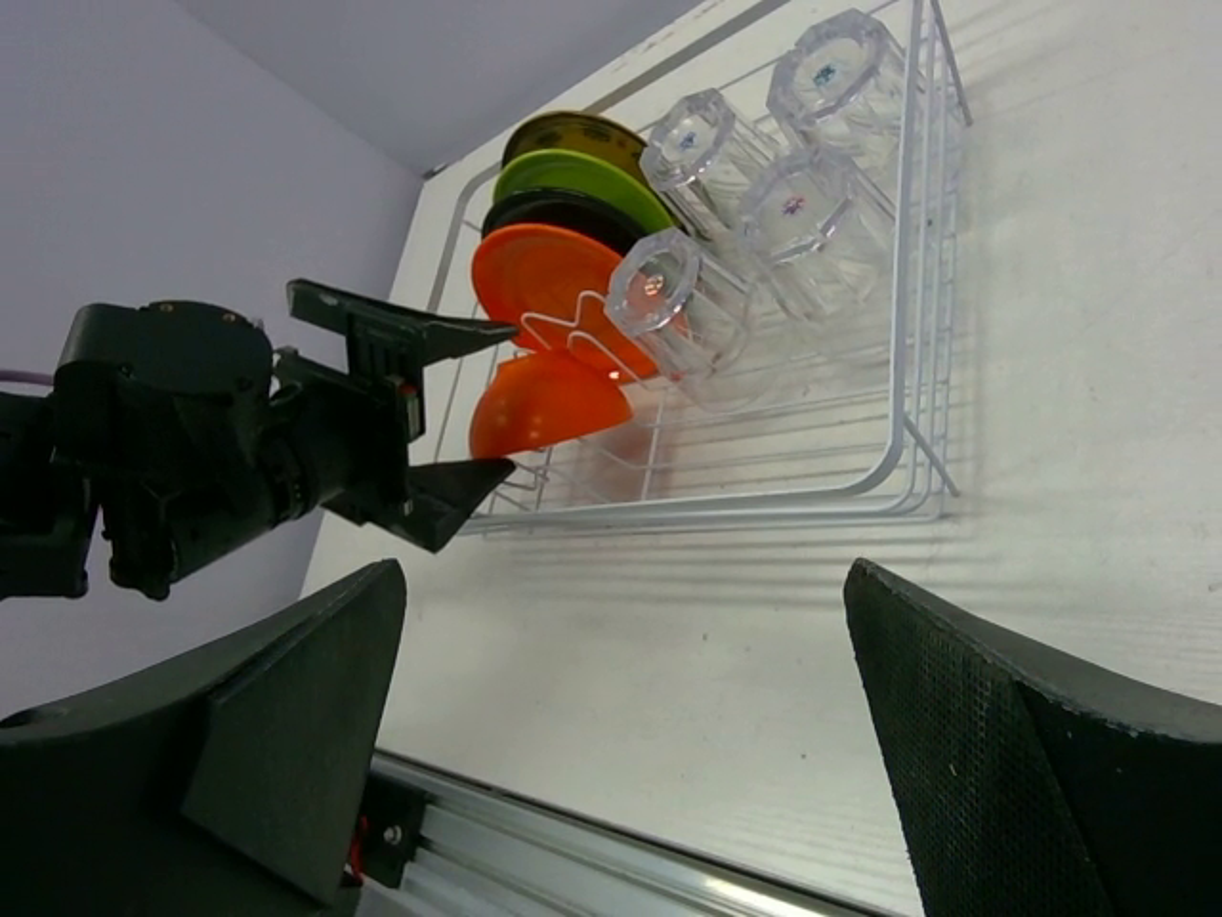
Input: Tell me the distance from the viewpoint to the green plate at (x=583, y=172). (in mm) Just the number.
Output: 481
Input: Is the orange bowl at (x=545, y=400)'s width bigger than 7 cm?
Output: Yes.
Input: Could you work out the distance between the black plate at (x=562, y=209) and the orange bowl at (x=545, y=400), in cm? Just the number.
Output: 12.5
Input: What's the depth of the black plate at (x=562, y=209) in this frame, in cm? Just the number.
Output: 47.9
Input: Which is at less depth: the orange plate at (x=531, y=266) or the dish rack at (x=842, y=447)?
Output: dish rack
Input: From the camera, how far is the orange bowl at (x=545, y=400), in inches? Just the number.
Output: 18.1
